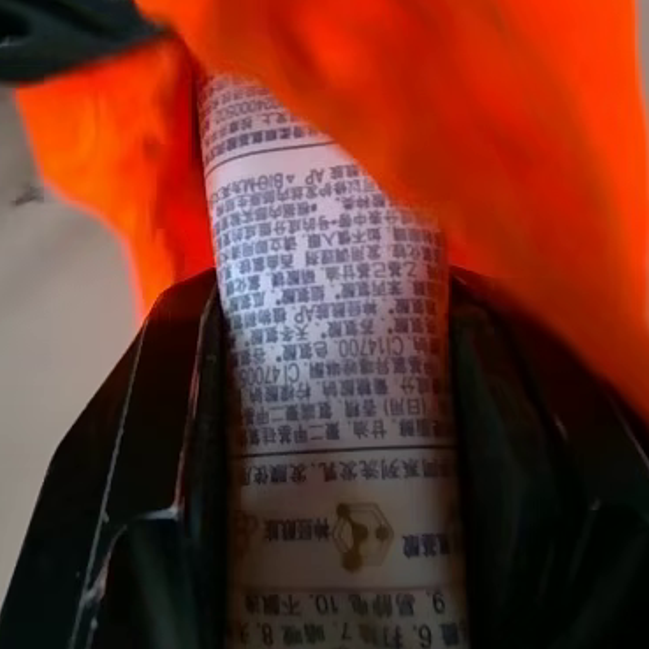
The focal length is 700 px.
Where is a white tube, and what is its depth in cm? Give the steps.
Position in the image: (322, 336)
Endpoints: (231, 369), (447, 358)
Size in pixels = √((447 − 231)² + (369 − 358)²) = 216 px
True size ≈ 2.4 cm
Depth = focal length × true size / size in pixels = 700 × 2.4 / 216 = 7.8 cm
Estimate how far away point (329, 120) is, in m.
0.079
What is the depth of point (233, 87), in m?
0.083
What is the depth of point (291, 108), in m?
0.080
